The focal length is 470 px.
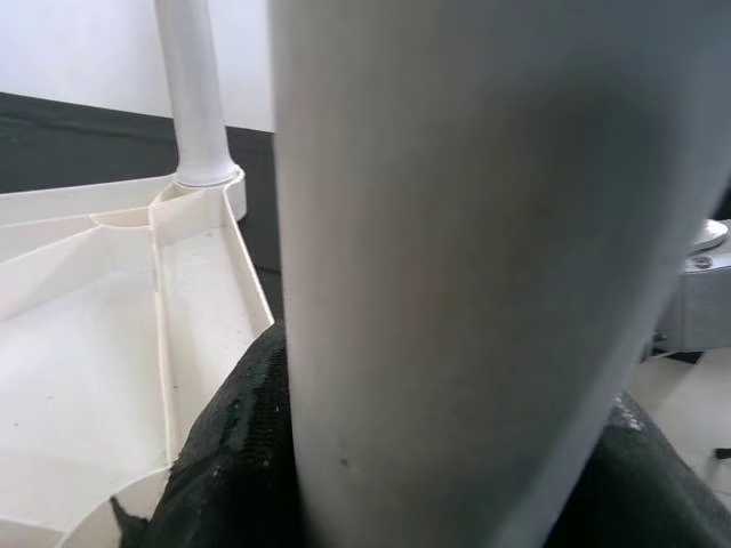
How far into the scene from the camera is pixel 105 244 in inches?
12.53

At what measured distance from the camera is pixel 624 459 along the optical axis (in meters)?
0.06

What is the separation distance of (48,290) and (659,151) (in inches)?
13.36

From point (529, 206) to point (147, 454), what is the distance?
22.3 centimetres

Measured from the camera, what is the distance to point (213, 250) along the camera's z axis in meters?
0.35

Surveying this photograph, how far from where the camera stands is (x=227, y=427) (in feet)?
0.20

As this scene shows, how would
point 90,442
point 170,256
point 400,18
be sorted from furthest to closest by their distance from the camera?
point 170,256 → point 90,442 → point 400,18

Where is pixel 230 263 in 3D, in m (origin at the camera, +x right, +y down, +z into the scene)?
(-0.100, -0.007, 0.334)

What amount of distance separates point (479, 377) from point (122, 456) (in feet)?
0.70

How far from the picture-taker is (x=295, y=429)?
63 mm

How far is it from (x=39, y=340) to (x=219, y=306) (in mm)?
102

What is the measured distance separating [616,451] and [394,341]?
35 mm

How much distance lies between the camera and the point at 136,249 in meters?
0.33

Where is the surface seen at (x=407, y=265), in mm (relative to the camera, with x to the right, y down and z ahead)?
(4, -1, 53)

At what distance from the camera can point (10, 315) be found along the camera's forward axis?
0.917 feet

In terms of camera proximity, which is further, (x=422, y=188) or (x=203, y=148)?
(x=203, y=148)

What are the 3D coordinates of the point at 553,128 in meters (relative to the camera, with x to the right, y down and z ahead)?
(0.018, -0.014, 0.046)

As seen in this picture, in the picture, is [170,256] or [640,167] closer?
[640,167]

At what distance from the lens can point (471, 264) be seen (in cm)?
5.2

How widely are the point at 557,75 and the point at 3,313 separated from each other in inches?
13.18

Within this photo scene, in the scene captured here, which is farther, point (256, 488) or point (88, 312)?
point (88, 312)

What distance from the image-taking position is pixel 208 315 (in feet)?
0.95

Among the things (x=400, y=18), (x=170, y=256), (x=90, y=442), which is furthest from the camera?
(x=170, y=256)
